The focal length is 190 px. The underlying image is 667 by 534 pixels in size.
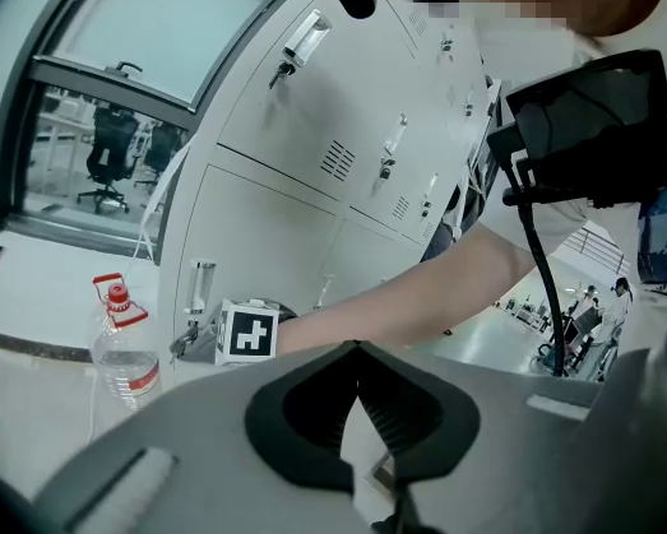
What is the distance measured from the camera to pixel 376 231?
0.52 m

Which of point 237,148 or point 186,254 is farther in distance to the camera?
point 186,254

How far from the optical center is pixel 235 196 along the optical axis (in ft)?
0.87

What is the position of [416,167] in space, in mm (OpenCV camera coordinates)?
(237, -291, 484)

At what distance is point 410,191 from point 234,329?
1.812 ft

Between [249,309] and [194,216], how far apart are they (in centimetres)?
15.5

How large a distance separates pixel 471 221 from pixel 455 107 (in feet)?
3.54

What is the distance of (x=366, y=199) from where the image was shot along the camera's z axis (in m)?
0.43

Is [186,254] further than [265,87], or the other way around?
[186,254]

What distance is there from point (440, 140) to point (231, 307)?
2.336 ft

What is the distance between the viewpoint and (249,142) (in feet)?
0.77

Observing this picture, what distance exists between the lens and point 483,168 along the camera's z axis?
2.76 meters

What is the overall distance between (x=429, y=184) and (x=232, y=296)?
652mm

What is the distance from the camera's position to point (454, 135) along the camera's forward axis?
1.732 ft

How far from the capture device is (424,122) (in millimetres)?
409

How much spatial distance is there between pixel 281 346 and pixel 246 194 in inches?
9.07

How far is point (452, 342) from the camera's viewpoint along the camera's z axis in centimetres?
165.5

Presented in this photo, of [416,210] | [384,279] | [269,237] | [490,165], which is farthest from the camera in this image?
[490,165]

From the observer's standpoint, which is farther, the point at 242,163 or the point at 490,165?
the point at 490,165

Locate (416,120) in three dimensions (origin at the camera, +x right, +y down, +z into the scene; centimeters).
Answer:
(20.7, -38.2, 39.0)

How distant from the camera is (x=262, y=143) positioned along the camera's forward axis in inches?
9.65

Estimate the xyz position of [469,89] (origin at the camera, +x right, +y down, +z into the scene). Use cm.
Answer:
(50.4, -68.0, 44.9)

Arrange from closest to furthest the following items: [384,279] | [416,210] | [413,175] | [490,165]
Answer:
[413,175], [416,210], [384,279], [490,165]
